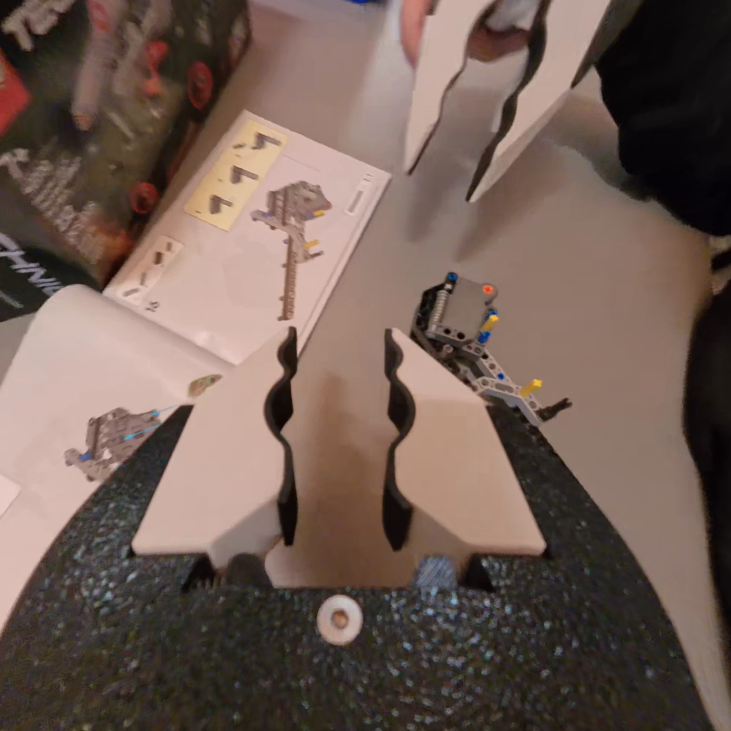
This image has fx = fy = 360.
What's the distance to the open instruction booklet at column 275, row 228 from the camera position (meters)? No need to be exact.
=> Looks like 0.26 m.
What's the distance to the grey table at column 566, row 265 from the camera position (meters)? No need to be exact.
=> Looks like 0.30 m.
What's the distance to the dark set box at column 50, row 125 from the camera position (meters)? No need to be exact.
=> Looks like 0.15 m.
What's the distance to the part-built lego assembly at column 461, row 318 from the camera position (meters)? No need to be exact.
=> Looks like 0.23 m.
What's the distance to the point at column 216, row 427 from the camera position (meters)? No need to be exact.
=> Looks like 0.08 m.
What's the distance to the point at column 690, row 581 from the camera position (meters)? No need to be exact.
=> Looks like 0.24 m.
